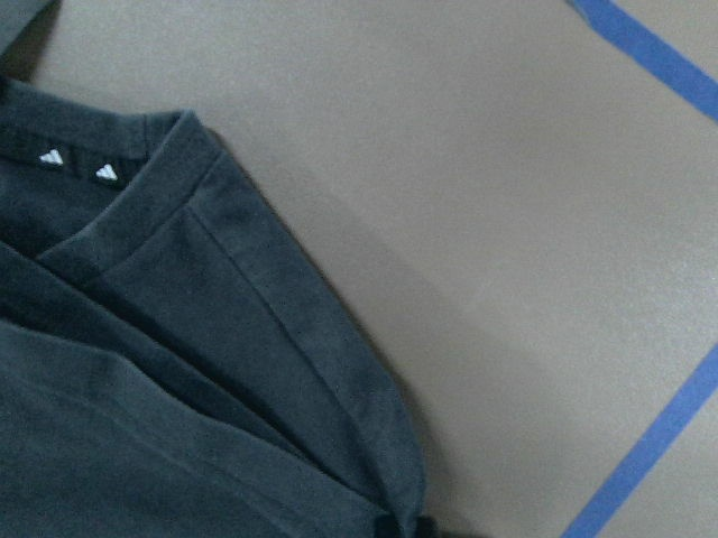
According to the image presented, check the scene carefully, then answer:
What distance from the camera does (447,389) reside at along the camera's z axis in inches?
6.88

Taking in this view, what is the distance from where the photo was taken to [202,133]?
0.163m

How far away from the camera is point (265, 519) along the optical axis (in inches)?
6.59

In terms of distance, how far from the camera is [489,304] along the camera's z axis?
0.562 feet

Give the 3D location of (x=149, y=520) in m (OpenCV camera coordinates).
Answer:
(-0.068, 0.082, 0.168)

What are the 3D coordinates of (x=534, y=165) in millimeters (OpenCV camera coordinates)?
(56, -33, 166)

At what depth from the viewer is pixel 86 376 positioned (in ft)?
0.531

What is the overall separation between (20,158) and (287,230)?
0.291 feet

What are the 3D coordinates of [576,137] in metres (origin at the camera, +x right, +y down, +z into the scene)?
(0.069, -0.041, 0.165)

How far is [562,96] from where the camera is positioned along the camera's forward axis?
163mm

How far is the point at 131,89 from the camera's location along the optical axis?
0.165 meters

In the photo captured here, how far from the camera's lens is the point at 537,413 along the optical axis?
6.90 inches

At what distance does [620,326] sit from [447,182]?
0.246ft

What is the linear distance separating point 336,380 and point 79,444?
8.6cm

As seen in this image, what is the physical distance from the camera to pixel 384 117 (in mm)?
165

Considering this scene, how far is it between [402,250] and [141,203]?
3.31 inches

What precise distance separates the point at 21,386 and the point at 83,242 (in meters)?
0.050

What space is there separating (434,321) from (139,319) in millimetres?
96
